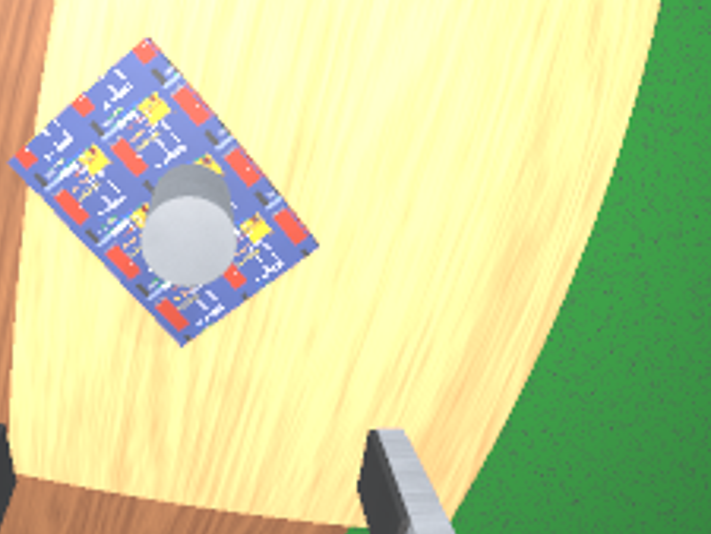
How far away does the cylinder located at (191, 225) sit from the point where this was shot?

about 30.8 cm

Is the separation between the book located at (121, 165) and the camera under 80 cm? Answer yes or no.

yes

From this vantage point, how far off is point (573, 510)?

about 164.9 cm

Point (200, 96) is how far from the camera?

about 37.4 cm

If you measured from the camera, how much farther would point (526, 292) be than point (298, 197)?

about 7.0 cm

